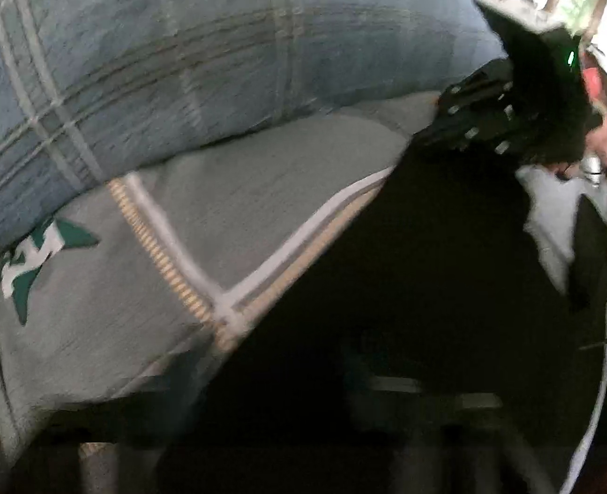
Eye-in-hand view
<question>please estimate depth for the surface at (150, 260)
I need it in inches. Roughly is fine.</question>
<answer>Looking through the camera, the surface at (150, 260) is about 5 inches away.</answer>
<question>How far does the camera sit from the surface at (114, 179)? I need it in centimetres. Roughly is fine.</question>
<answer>From where the picture was taken, the surface at (114, 179) is about 14 centimetres away.</answer>
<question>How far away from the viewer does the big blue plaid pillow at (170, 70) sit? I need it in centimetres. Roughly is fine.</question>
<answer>Relative to the camera, the big blue plaid pillow at (170, 70) sits at a depth of 12 centimetres.</answer>
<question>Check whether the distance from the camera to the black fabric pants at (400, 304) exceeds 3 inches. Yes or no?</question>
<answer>yes</answer>
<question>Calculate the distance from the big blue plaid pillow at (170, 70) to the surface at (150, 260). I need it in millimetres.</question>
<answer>As the crow flies, the big blue plaid pillow at (170, 70) to the surface at (150, 260) is 105 millimetres.</answer>
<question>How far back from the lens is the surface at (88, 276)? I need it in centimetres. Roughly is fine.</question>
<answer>From the lens, the surface at (88, 276) is about 11 centimetres away.</answer>
